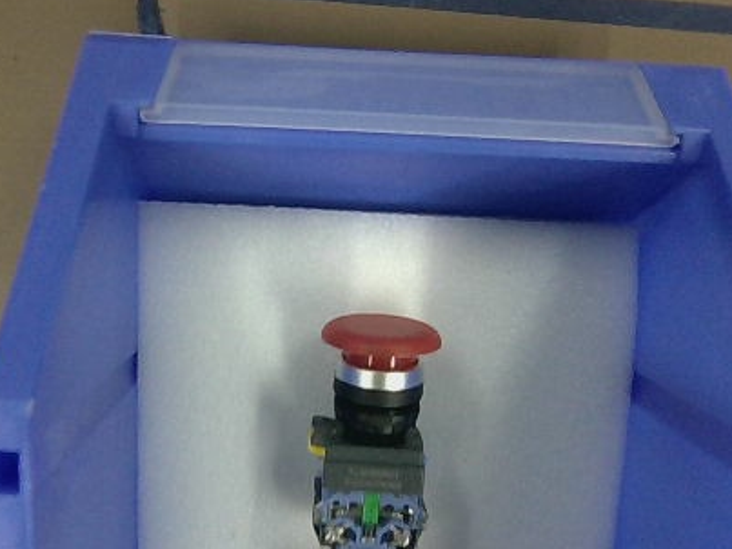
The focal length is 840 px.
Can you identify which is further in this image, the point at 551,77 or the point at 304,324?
the point at 304,324

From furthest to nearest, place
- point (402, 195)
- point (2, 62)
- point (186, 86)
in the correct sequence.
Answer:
point (2, 62)
point (402, 195)
point (186, 86)

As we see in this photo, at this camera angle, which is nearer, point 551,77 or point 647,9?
point 551,77

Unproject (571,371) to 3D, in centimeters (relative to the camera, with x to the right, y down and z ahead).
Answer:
(7.3, 3.5, 30.0)

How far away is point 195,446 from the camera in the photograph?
29.6cm

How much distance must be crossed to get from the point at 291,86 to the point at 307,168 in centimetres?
2.5

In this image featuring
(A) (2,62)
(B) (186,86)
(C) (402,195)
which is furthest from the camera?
(A) (2,62)

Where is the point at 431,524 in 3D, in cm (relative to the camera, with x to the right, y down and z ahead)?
(2.4, 9.1, 30.4)

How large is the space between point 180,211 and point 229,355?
0.052m

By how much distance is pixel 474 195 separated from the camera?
282 mm

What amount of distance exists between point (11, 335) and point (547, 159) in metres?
0.160

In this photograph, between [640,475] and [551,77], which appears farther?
[640,475]

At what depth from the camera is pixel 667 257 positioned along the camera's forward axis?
0.916 ft

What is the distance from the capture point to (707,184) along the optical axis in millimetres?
257

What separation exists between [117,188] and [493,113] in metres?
0.116

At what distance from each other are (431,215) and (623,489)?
4.80 inches

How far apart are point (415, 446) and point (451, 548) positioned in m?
0.062

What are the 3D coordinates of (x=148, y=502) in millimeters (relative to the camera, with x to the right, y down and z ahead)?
(-78, 82, 297)

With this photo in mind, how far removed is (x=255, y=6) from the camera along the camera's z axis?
308 millimetres

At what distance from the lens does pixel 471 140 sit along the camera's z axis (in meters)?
0.255

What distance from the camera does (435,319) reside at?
29.5cm

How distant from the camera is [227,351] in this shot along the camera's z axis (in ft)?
0.959

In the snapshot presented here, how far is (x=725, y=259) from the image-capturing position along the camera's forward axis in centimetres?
24.5
